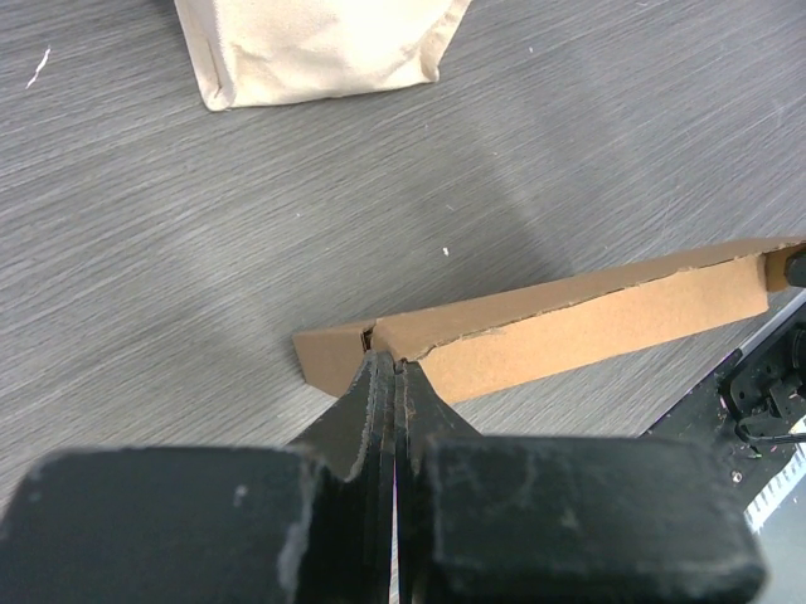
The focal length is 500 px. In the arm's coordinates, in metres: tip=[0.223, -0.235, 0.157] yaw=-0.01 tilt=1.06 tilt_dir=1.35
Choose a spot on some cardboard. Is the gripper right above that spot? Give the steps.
Cardboard: at (485, 345)
Where the gripper would land: (332, 369)
Error right in the image ≈ 0.033 m
Error up in the image ≈ 0.006 m
Image right, in the arm's axes = (cos(yaw), sin(yaw)) = (cos(-0.01), sin(-0.01)) = (1.000, -0.010)
Image up, in the arm's axes = (-sin(yaw), cos(yaw)) = (0.010, 1.000)
Move = error right × image right + error up × image up = 0.033 × (1.000, -0.010) + 0.006 × (0.010, 1.000) = (0.033, 0.006) m
New position = tip + move = (0.223, -0.235) + (0.033, 0.006) = (0.256, -0.229) m
Distance to move = √(0.033² + 0.006²) = 0.034 m
Lined up (within 0.02 m)? 0.034 ≥ 0.02, so no
